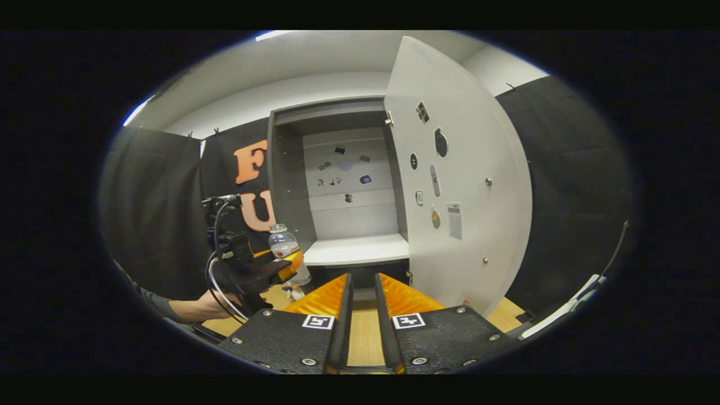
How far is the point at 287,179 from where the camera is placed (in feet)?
1.930

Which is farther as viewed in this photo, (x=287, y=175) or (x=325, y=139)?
(x=325, y=139)

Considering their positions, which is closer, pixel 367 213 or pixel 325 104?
pixel 325 104

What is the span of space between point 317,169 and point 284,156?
274 millimetres

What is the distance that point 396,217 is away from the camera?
87.2 centimetres

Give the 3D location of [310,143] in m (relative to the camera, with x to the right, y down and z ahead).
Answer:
(-0.252, -0.357, 0.818)

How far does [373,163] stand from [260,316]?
85.0 centimetres

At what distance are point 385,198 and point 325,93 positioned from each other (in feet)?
3.827

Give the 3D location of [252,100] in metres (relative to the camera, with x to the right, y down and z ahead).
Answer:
(-0.905, -1.013, 1.043)

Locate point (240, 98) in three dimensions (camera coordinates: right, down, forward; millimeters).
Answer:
(-1039, -1066, 1003)

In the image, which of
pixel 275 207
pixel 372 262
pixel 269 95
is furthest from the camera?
pixel 269 95

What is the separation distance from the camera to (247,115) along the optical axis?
3.398 feet

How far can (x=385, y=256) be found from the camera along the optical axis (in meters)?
0.583

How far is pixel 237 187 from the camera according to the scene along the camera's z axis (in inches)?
38.94

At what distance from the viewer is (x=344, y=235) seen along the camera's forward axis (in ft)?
2.870

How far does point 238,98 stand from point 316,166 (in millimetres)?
1197

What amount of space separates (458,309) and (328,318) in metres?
0.064

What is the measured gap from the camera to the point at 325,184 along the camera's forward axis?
0.843 m

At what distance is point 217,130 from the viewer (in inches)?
37.46

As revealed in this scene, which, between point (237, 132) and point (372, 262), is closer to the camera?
point (372, 262)

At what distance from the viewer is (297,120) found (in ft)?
1.633

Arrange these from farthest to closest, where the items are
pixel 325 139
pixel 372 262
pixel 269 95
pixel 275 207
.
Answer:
pixel 269 95 → pixel 325 139 → pixel 372 262 → pixel 275 207

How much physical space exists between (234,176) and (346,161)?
801 millimetres
